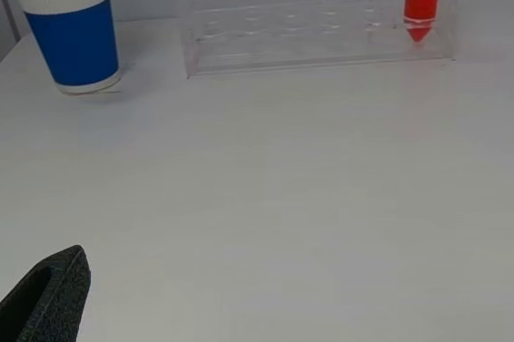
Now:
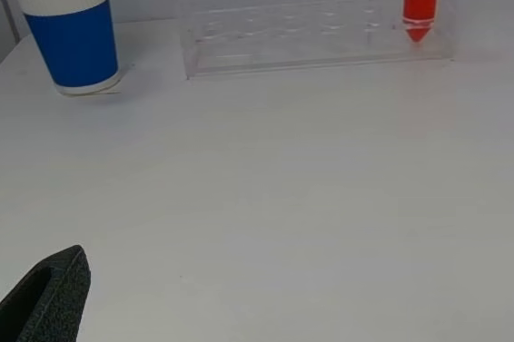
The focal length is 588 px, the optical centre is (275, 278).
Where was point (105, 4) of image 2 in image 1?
[106, 2]
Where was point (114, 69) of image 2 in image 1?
[115, 68]
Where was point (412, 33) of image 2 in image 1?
[413, 32]
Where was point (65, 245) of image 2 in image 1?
[65, 245]
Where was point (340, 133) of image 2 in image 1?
[340, 133]
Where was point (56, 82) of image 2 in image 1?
[56, 80]
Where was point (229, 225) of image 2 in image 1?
[230, 224]
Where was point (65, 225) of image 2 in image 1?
[66, 224]
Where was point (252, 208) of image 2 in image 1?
[253, 207]
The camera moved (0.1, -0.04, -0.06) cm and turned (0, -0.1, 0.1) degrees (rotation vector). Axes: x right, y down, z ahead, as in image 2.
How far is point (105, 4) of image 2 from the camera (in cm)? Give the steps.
Same point in image 1: (106, 2)
Lens distortion: small
With the camera's turn undone = (106, 2) rotated by (0, 0.1, -0.1) degrees = (107, 2)
Disparity in x = 107 - 105 = 2 px, too small to triangulate
Estimated depth ≈ 48.8 cm
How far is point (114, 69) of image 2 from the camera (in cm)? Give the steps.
Same point in image 1: (115, 68)
Lens distortion: small
With the camera's turn undone = (115, 68) rotated by (0, 0.1, -0.1) degrees = (116, 68)
Disparity in x = 116 - 114 = 2 px, too small to triangulate
Estimated depth ≈ 52.2 cm
